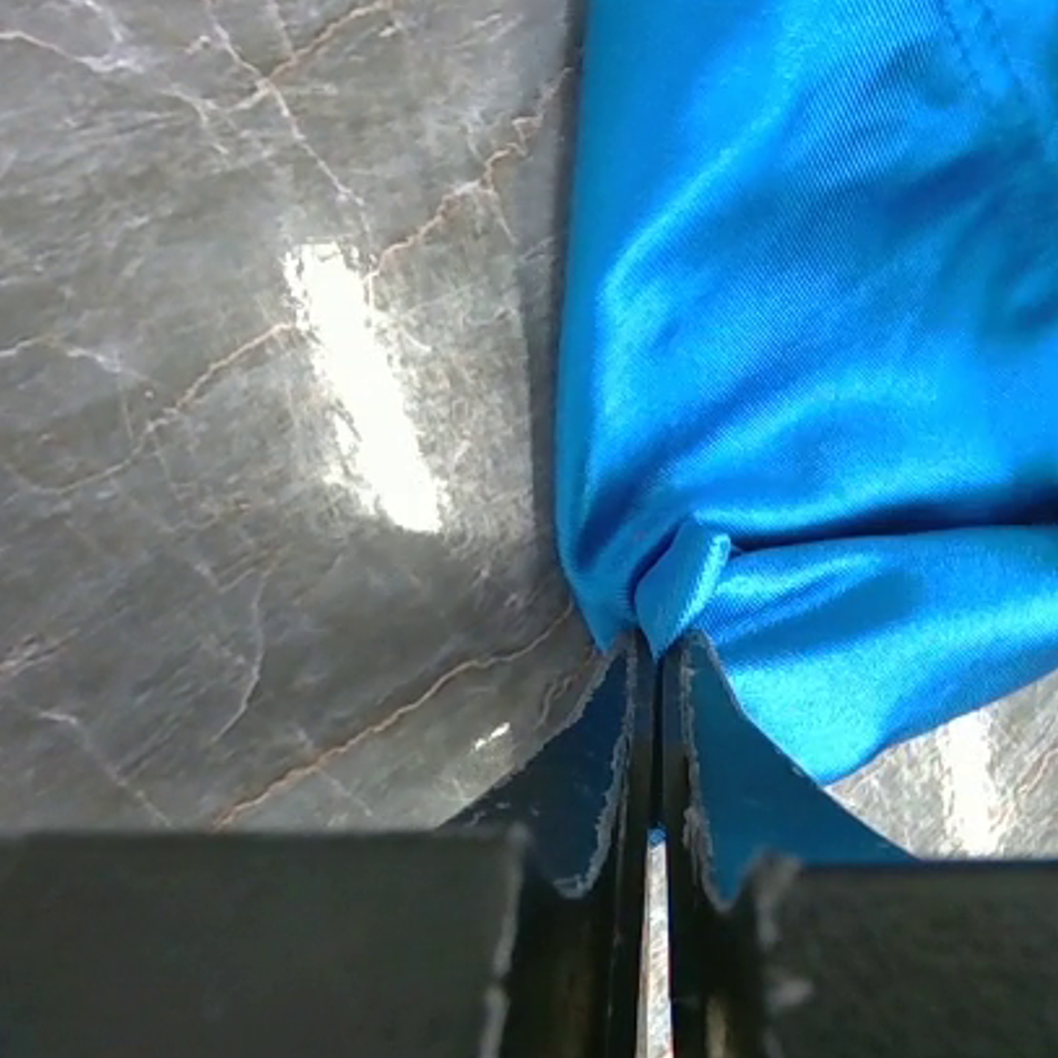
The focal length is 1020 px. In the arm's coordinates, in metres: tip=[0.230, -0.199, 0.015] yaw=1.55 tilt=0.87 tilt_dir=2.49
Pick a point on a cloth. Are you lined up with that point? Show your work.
Cloth: pixel (955, 180)
Spot straight below the gripper: (627, 639)
Gap right in the image: about 0.068 m
Gap up in the image: about 0.071 m
Image right, in the arm's axes = (cos(yaw), sin(yaw)) = (cos(1.55), sin(1.55)) = (0.021, 1.000)
Image up, in the arm's axes = (-sin(yaw), cos(yaw)) = (-1.000, 0.021)
Move = gap right * image right + gap up * image up = 0.068 * (0.021, 1.000) + 0.071 * (-1.000, 0.021) = (-0.070, 0.069) m
New position = tip + move = (0.230, -0.199) + (-0.070, 0.069) = (0.160, -0.130) m
Distance to move = sqrt((-0.070)^2 + 0.069^2) = 0.098 m
Lined up (within 0.02 m)? 0.098 >= 0.02, so no
